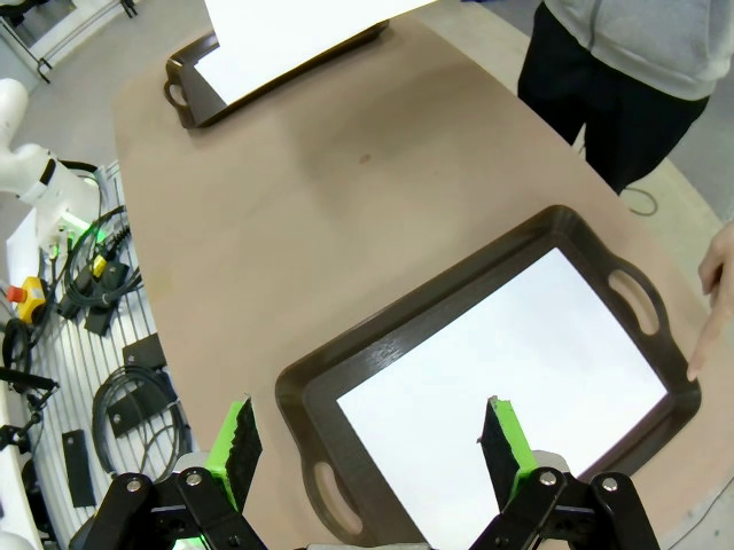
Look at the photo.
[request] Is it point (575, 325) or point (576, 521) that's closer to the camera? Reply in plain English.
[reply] The nearer one is point (576, 521).
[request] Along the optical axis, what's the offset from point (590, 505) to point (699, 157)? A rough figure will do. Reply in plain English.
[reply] I'd say 126cm.
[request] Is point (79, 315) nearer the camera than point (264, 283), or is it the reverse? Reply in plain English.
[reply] Going with point (264, 283).
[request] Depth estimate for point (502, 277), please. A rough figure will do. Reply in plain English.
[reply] The depth is 44cm.
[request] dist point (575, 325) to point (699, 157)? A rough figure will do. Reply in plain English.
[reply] My estimate is 166cm.
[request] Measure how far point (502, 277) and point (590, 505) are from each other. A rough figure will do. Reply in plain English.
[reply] It's about 37cm.
